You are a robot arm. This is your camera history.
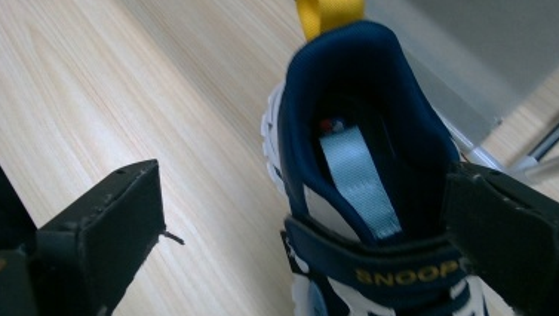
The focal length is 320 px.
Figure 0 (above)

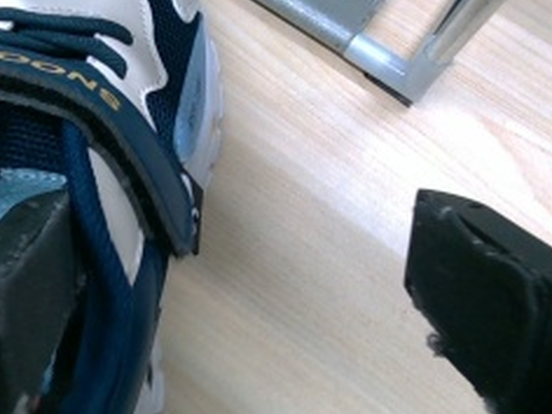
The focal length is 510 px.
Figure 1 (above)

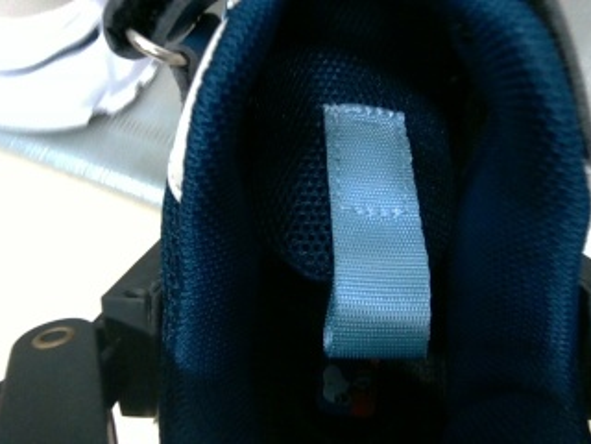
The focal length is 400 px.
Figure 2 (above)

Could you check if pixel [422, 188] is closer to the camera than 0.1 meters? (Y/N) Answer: Y
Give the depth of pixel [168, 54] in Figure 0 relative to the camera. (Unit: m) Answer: 0.239
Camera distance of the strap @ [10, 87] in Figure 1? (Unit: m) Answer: 0.079
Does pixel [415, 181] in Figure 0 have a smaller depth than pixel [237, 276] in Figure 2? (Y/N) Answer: N
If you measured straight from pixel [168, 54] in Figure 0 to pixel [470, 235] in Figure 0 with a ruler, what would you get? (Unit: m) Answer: 0.226
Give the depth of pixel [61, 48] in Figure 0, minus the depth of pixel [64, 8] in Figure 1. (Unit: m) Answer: 0.124
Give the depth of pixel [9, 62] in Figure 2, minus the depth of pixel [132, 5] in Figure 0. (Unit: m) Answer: -0.117
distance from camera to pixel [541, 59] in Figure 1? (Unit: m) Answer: 0.233
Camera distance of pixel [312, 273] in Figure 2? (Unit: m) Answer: 0.068
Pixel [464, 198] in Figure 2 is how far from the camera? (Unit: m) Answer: 0.068
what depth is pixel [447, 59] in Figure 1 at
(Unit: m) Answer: 0.183
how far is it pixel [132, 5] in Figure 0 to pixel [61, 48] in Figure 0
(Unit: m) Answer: 0.063
